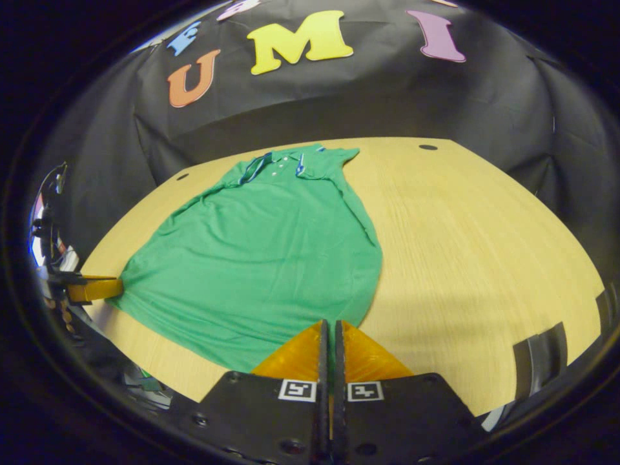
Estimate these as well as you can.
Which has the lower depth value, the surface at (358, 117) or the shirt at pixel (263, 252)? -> The shirt at pixel (263, 252), it seems.
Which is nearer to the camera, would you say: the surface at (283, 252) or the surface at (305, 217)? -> The surface at (283, 252) is closer to the camera.
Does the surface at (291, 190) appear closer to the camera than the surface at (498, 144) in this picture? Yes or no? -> Yes.
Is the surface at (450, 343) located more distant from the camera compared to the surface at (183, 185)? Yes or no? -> No.
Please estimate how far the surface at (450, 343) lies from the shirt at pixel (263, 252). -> Roughly 21.9 centimetres in a straight line.
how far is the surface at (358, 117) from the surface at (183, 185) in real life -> Approximately 61.7 centimetres.
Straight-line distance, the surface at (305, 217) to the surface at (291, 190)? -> They're about 9.6 centimetres apart.
